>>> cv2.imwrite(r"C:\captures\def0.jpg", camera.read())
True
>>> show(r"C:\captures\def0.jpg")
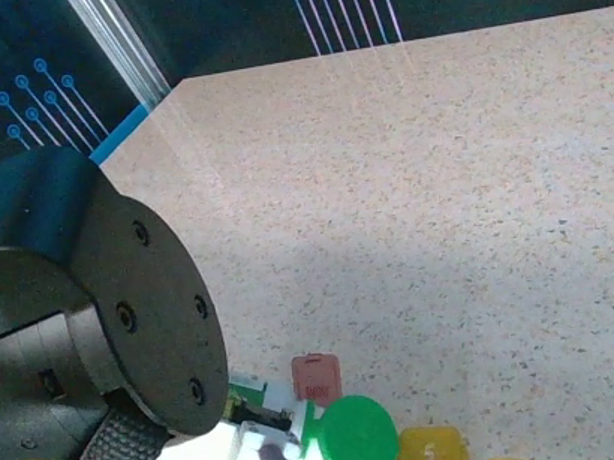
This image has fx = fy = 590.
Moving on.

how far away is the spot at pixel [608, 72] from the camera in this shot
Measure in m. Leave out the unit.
0.460
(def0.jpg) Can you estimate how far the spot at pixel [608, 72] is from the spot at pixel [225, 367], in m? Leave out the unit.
0.425
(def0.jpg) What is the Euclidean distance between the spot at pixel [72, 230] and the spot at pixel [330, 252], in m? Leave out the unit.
0.345
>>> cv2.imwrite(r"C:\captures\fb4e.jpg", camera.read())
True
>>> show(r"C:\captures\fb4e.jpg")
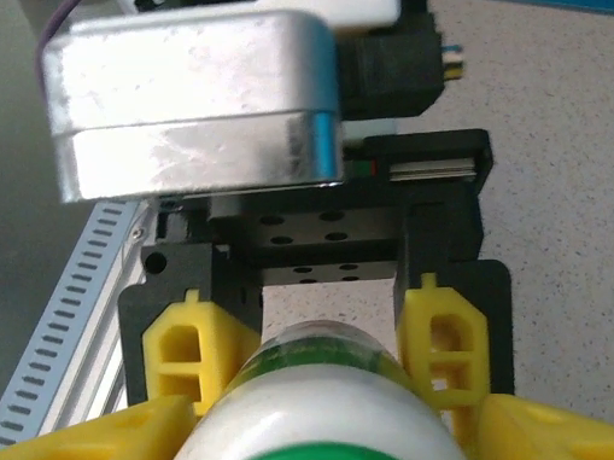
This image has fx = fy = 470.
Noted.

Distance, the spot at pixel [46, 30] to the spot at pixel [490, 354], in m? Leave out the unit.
0.579
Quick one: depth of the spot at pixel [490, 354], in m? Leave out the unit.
0.112
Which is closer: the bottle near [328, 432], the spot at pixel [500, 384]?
bottle near [328, 432]
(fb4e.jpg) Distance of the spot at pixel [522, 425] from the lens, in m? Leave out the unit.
0.073
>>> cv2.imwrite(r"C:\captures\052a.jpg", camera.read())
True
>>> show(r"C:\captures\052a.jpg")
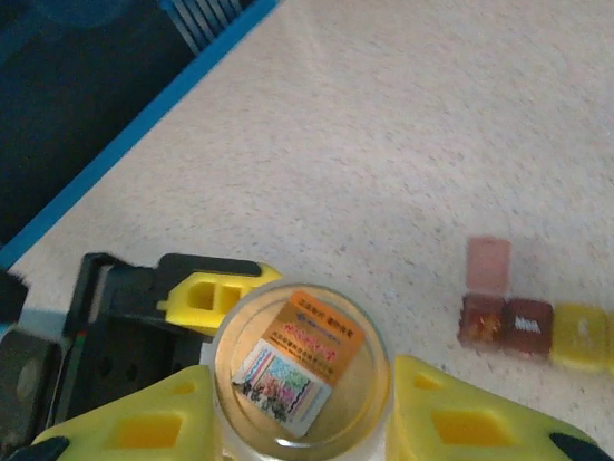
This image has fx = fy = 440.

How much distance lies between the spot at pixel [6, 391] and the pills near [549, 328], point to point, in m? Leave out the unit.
0.292
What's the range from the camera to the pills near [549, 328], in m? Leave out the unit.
0.283
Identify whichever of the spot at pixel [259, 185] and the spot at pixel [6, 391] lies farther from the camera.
spot at pixel [259, 185]
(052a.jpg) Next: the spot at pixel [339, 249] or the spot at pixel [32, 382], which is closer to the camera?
spot at pixel [32, 382]
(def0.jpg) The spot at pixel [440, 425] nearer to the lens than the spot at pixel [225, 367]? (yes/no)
no
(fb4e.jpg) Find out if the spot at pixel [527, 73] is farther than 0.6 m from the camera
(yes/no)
no
